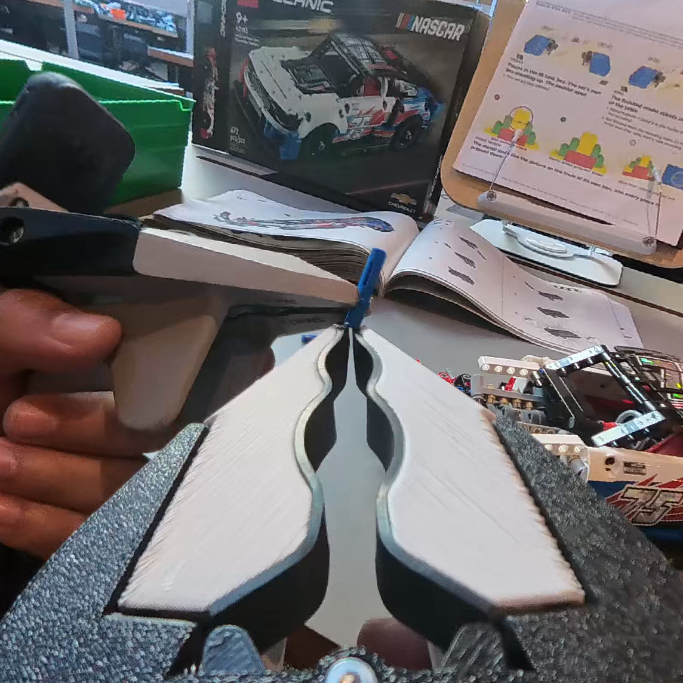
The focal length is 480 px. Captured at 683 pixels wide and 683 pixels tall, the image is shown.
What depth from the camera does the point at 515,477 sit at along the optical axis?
0.081 meters

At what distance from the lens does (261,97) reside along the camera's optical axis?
81.5 cm

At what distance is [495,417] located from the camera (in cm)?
9.6

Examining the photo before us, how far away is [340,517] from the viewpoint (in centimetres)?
22.4

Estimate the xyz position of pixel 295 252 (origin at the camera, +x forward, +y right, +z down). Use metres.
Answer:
(0.473, -0.044, -0.081)

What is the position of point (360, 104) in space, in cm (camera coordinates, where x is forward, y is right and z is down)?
(73.8, 2.9, -34.0)

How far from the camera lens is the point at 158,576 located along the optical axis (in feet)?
0.213

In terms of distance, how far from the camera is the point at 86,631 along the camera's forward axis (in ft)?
0.192

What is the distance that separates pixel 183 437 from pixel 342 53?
0.766m

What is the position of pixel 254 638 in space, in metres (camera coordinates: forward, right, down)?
(0.065, -0.012, 0.043)

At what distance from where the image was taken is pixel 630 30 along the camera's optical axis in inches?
24.11

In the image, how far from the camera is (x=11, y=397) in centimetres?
16.2

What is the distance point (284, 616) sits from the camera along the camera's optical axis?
0.068 meters

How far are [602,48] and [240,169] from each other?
52.6cm
